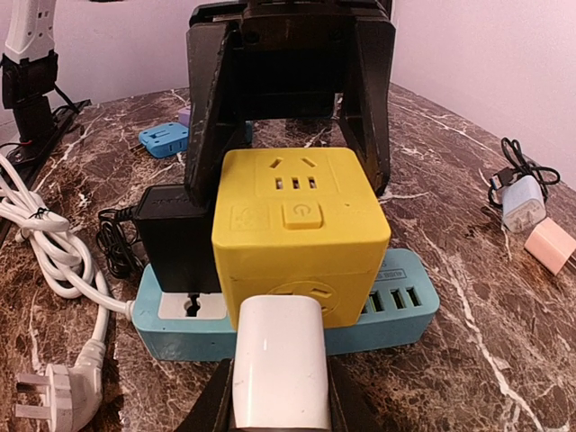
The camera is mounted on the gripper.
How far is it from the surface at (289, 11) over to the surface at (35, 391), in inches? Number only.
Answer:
9.4
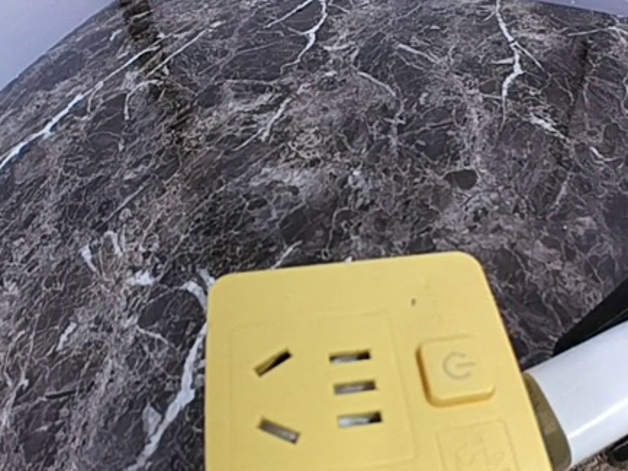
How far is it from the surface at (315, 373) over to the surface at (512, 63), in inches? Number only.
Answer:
12.6
